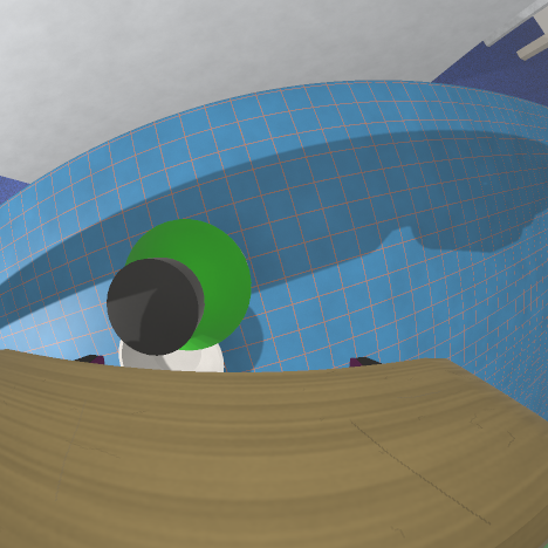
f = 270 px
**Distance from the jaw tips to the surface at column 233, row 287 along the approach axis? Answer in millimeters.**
That'd be 14 millimeters.

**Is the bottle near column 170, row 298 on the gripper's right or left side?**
Left, I think.

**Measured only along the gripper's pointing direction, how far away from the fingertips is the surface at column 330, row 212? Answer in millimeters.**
141 millimeters or so.

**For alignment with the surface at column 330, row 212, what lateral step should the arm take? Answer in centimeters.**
Just about 8.6 centimeters to the right.

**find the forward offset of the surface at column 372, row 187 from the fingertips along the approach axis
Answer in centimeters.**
14.2 centimeters in the pointing direction.

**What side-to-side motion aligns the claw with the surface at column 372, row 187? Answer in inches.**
Just about 5.2 inches to the right.

